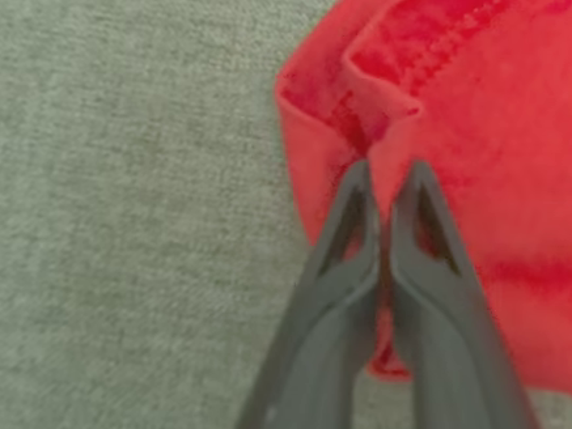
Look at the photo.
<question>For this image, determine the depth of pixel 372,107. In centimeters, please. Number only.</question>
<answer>10.2</answer>
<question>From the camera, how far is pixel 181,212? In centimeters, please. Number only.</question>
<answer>10.5</answer>
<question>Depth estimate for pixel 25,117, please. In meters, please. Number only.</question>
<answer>0.107</answer>
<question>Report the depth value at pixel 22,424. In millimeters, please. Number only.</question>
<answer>103</answer>
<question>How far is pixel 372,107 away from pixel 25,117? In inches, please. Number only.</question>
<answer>2.2</answer>
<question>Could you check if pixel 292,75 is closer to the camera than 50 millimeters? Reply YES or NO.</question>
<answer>NO</answer>
